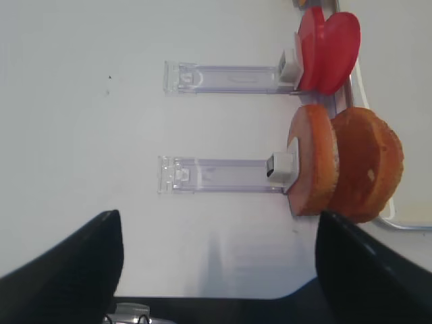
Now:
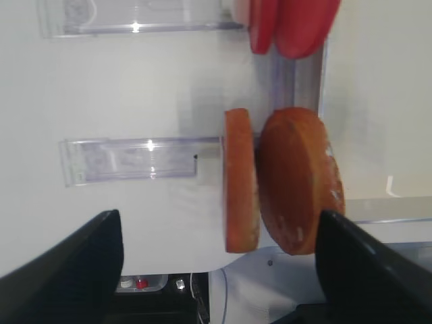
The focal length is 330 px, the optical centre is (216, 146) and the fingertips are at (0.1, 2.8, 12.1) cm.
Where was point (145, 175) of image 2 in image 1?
[221, 189]
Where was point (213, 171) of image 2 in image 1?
[287, 164]
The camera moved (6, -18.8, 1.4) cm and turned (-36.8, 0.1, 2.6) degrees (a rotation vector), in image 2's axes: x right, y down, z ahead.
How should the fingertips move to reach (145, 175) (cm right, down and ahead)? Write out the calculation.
Match in image 1: (221, 189)
Lens distortion: small
With the camera's turn undone = (221, 189) rotated by (36.8, -0.1, -2.6) degrees = (218, -40)
Disparity in y = -40 - 175 = -215 px
Pixels from centre = -40 - 146 = -186 px
Depth = (focal length × move down - pixels from centre × move ahead) / disparity = (330 × (-18.8) - (-186) × 1.4) / (-215) = (-6204 - (-260.4)) / (-215) = -5943.6 / (-215) = 27.6 cm
Right of the camera = (x - centre x) × depth / focal length = (145 - 216) × 27.6 / 330 = -5.9 cm
Down from the camera = (y - centre y) × depth / focal length = (175 - 146) × 27.6 / 330 = 2.4 cm
From the fingertips = (right, down, depth) - fingertips = (-5.9, 2.4, 27.6) - (0.1, 2.8, 12.1) = (-6.0, -0.4, 15.5) cm
Would closing now pinch that exact spot? no
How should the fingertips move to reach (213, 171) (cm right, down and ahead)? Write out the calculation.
Match in image 1: (287, 164)
Lens distortion: small
With the camera's turn undone = (287, 164) rotated by (36.8, -0.1, -2.6) degrees = (296, -78)
Disparity in y = -78 - 171 = -249 px
Pixels from centre = -78 - 146 = -224 px
Depth = (focal length × move down - pixels from centre × move ahead) / disparity = (330 × (-18.8) - (-224) × 1.4) / (-249) = (-6204 - (-313.6)) / (-249) = -5890.4 / (-249) = 23.7 cm
Right of the camera = (x - centre x) × depth / focal length = (213 - 216) × 23.7 / 330 = -0.2 cm
Down from the camera = (y - centre y) × depth / focal length = (171 - 146) × 23.7 / 330 = 1.8 cm
From the fingertips = (right, down, depth) - fingertips = (-0.2, 1.8, 23.7) - (0.1, 2.8, 12.1) = (-0.3, -1.0, 11.6) cm
Would closing now pinch that exact spot? no
